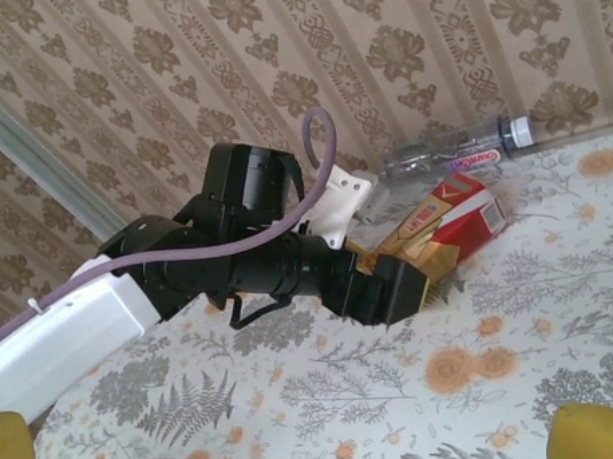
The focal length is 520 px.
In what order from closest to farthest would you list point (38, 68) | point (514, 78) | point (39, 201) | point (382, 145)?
point (514, 78), point (382, 145), point (38, 68), point (39, 201)

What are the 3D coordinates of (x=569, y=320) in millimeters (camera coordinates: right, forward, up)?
(222, 448, -77)

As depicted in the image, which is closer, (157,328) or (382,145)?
(382,145)

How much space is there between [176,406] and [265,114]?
398 millimetres

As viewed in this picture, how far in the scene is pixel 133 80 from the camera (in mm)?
728

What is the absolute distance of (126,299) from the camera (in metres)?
0.359

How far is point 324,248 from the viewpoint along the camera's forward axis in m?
0.467

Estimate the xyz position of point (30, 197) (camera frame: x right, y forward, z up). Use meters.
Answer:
(-0.482, 0.887, 0.056)

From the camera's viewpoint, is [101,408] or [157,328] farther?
[157,328]

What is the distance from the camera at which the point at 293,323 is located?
0.626 m

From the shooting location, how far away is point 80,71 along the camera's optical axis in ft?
2.427

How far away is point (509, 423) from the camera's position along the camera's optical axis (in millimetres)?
416

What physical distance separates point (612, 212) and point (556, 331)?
0.445 feet

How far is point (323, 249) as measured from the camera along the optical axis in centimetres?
46.5

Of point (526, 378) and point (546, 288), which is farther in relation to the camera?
point (546, 288)

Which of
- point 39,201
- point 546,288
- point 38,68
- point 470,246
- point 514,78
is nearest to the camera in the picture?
point 546,288

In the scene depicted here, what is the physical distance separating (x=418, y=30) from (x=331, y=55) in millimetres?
105

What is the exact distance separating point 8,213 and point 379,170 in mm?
615

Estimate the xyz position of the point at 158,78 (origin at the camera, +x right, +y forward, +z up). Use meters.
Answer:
(-0.205, 0.714, 0.209)

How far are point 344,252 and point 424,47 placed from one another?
0.873ft

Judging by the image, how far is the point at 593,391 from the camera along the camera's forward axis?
39.9 centimetres

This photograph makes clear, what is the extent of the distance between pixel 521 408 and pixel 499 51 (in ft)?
1.195

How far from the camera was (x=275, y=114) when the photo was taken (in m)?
0.708
